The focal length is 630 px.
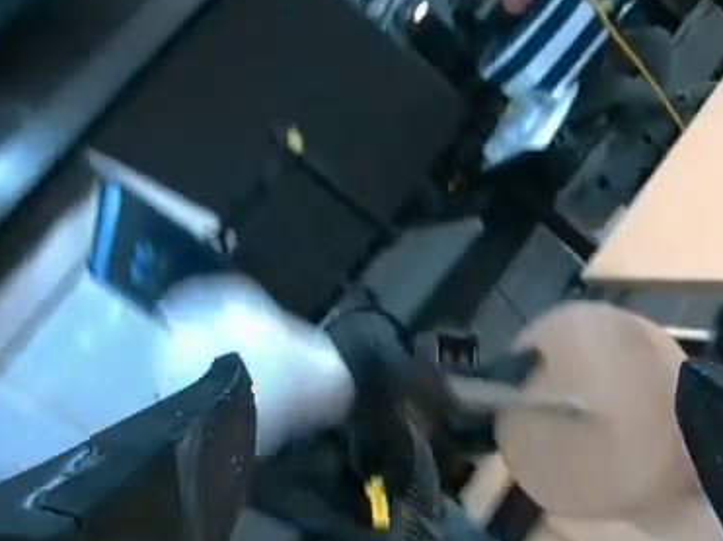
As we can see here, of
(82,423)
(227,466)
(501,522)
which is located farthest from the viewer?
(82,423)

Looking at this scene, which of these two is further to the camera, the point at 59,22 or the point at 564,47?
the point at 59,22

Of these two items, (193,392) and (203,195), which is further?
(203,195)

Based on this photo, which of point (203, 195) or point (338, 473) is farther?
point (203, 195)

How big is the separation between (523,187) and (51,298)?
7.606 ft

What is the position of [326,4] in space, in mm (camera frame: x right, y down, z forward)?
(-182, -1428, 3447)

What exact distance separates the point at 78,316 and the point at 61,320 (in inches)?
2.83

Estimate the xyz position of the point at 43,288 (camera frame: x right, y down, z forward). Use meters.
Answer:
(-1.468, 0.088, 3.061)

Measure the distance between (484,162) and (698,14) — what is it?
1.920m

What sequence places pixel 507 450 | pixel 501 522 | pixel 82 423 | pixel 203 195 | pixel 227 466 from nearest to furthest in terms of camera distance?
pixel 227 466, pixel 507 450, pixel 501 522, pixel 82 423, pixel 203 195

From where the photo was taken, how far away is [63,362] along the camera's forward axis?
111.81 inches

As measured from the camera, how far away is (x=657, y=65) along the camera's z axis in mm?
2902

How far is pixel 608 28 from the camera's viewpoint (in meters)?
2.274

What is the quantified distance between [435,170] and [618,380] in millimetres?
3060

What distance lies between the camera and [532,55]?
2300 millimetres

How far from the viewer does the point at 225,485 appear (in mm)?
94

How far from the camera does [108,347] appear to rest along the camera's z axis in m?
2.867

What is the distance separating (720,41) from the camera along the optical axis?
3312mm

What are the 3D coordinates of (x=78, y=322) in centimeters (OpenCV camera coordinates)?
(-123.6, 22.9, 288.7)

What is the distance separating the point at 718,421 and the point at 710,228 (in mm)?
878

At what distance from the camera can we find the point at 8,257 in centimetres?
306.6

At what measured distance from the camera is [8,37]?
3130 mm

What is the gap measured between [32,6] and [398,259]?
9.047 feet
